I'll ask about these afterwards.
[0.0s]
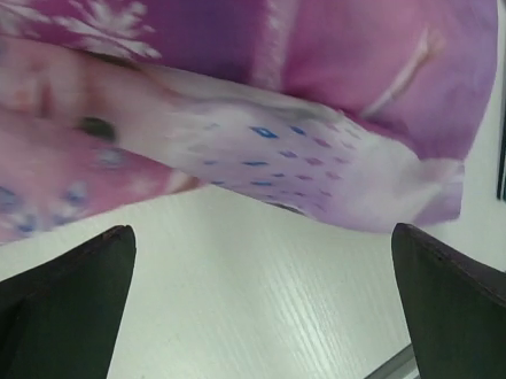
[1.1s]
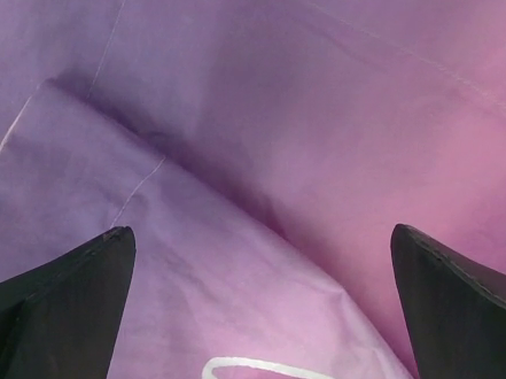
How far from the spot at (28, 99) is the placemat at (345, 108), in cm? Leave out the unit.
11.8
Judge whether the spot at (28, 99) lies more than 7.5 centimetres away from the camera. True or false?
True
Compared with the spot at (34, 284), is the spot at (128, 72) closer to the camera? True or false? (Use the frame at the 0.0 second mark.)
False
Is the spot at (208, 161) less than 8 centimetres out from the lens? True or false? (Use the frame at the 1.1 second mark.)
False
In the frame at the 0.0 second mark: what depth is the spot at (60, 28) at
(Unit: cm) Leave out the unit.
19.1
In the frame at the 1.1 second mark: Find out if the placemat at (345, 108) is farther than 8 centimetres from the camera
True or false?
True
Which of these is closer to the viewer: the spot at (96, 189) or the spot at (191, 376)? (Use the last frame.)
spot at (96, 189)
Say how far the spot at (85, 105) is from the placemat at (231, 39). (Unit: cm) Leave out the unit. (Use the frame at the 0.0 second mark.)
8.4
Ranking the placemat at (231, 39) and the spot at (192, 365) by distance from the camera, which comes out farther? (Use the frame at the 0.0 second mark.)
spot at (192, 365)
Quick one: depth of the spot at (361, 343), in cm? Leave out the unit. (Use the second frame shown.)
22.8
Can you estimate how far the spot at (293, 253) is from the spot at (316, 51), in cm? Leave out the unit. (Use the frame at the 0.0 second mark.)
12.5
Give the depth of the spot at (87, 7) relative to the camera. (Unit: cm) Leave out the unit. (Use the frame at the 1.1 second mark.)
14.9
